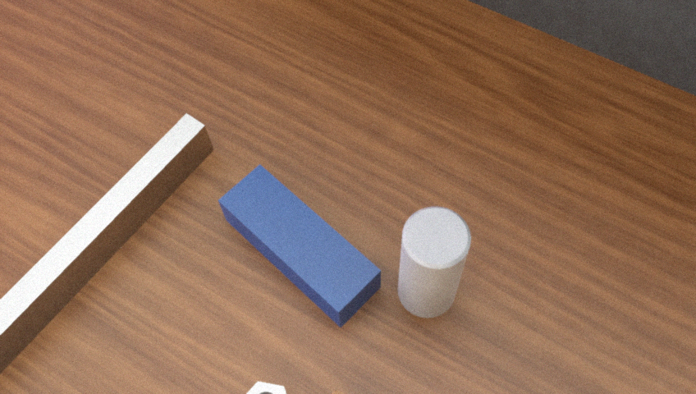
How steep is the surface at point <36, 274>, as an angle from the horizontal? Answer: 0 degrees.
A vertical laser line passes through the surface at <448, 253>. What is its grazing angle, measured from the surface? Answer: 90 degrees.
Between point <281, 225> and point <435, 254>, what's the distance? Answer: 6.7 centimeters.
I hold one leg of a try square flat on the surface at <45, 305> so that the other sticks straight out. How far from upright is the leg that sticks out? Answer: 90 degrees.
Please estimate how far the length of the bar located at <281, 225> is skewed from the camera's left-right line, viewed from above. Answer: 44 degrees.
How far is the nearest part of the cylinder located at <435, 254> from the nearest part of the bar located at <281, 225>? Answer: 0.6 centimeters.
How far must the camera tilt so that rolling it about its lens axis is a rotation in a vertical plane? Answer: 62 degrees.
